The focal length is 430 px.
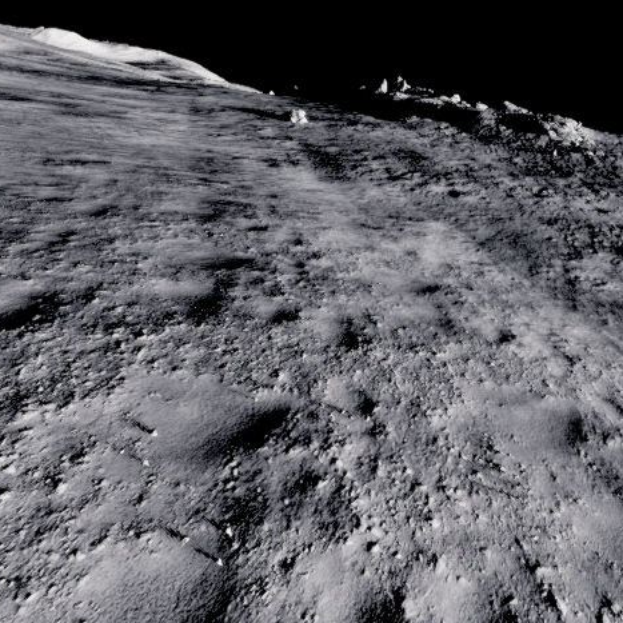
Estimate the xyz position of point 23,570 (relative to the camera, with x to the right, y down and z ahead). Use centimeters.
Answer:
(-181, 162, 296)

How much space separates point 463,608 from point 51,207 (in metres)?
8.99

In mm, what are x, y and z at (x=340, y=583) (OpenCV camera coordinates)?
(224, 1947, 3295)

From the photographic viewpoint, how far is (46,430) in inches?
152

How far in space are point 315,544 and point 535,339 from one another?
615 centimetres

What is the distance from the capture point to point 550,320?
359 inches

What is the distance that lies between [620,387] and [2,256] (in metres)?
9.76

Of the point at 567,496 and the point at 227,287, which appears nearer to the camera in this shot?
the point at 567,496

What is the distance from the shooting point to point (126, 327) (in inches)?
211

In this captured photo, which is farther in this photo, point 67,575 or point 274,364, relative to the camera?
point 274,364

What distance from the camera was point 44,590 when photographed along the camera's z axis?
2.89 metres

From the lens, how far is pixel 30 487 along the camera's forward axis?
3.42 meters

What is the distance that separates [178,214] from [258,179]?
20.3 ft

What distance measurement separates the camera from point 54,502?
11.0 feet

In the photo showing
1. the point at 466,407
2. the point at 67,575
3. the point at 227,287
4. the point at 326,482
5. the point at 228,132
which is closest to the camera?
the point at 67,575

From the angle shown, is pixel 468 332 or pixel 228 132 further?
pixel 228 132

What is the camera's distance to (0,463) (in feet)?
11.5

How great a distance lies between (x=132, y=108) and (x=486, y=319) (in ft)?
85.1

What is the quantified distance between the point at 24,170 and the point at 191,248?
5.47 meters

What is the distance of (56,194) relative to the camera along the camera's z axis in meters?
9.09

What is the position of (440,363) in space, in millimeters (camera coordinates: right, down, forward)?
(1903, 730, 6261)

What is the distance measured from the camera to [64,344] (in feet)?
15.9

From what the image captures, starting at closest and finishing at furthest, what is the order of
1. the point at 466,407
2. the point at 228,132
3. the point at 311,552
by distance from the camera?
the point at 311,552 < the point at 466,407 < the point at 228,132
